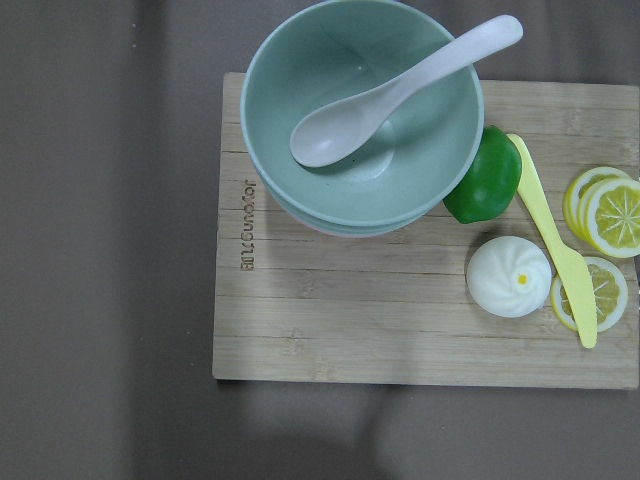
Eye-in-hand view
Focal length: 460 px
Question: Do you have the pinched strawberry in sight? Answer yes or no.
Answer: No

Question: Give the pixel coordinates of a green bowl.
Answer: x=290, y=85

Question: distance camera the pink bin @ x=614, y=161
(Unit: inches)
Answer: There isn't a pink bin in this view.

